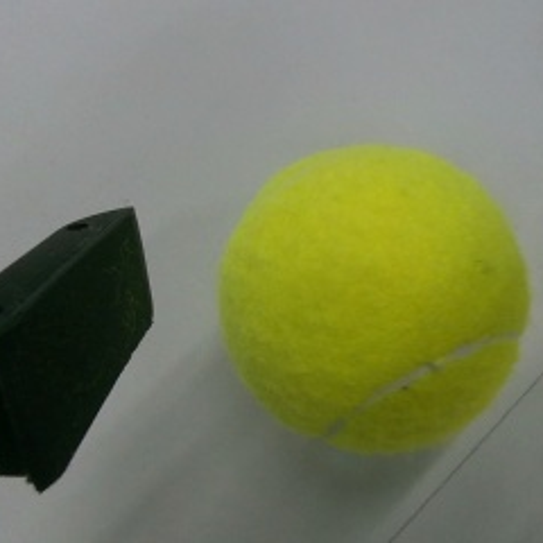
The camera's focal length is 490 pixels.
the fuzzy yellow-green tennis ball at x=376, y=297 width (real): 59 millimeters.
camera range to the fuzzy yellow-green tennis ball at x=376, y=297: 79 millimeters.
